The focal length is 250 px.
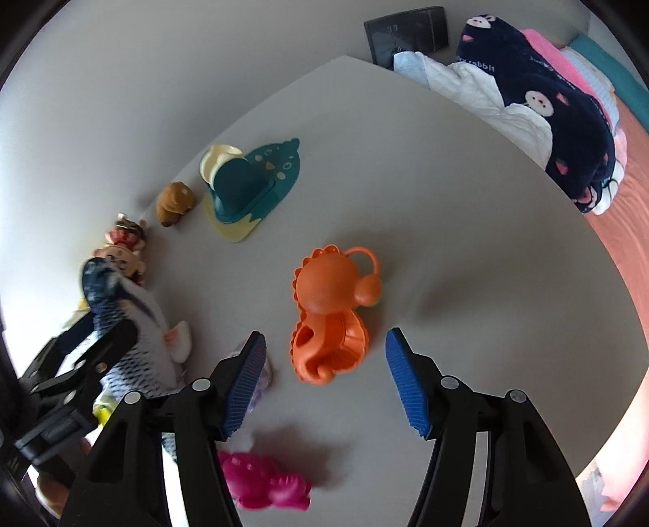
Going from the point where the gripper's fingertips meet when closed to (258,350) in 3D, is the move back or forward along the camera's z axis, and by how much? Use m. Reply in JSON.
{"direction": "back", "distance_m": 0.025}

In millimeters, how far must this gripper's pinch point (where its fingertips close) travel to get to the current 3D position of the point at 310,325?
12

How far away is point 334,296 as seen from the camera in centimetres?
12.7

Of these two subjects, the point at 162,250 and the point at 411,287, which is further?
the point at 162,250

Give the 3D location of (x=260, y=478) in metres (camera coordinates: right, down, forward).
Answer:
(-0.039, 0.125, 0.110)

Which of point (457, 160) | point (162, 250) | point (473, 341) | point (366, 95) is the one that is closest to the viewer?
point (473, 341)

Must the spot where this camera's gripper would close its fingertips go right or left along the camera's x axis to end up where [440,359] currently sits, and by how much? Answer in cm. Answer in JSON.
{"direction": "right", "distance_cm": 6.8}

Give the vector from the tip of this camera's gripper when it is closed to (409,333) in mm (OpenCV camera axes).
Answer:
(49, -1, 11)

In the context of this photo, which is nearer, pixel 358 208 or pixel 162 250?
pixel 358 208

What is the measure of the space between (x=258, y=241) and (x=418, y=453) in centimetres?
18.7

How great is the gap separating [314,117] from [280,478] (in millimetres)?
294

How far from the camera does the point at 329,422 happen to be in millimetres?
138

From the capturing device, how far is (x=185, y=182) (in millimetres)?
238

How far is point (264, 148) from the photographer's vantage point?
0.212 metres

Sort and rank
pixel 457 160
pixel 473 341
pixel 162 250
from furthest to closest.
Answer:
pixel 162 250 → pixel 457 160 → pixel 473 341

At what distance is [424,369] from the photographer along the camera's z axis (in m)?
0.083

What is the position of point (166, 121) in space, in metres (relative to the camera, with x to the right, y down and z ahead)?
(-0.169, -0.162, 0.192)

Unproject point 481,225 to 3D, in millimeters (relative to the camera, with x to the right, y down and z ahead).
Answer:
(105, -32, 141)

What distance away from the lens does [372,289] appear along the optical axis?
4.86 inches

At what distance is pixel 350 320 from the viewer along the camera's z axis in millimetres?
132

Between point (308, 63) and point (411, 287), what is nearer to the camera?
point (411, 287)

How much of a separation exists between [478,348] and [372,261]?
8.7cm

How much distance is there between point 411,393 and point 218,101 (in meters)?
0.307

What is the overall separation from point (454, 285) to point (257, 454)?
180 millimetres

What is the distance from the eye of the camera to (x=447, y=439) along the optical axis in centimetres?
5.0

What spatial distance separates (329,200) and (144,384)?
0.197m

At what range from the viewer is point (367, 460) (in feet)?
0.408
